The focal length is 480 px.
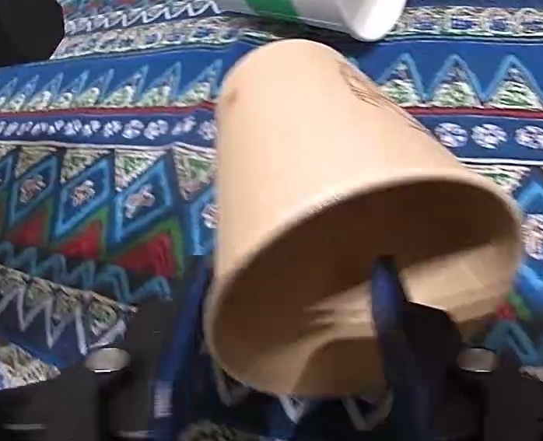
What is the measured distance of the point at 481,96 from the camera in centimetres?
17.3

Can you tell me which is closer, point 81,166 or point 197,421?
point 197,421

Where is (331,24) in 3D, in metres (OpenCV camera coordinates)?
(0.026, -0.085, 0.196)

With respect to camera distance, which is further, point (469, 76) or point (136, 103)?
point (136, 103)

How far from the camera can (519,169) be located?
0.15 meters

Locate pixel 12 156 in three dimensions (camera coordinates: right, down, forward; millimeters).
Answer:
(-146, -31, 239)

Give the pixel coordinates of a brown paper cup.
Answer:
(348, 209)

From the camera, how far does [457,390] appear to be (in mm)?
73

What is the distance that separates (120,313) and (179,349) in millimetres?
82

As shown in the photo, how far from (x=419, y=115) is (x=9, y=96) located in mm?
270

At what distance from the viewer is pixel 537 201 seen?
5.45 inches

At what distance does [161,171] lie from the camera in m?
0.19

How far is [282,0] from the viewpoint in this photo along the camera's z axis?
0.660ft

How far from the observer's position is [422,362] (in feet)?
0.25

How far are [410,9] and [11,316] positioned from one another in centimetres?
23.4

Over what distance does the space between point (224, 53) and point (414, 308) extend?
191mm

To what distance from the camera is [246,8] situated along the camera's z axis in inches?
8.90

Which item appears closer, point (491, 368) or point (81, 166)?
point (491, 368)
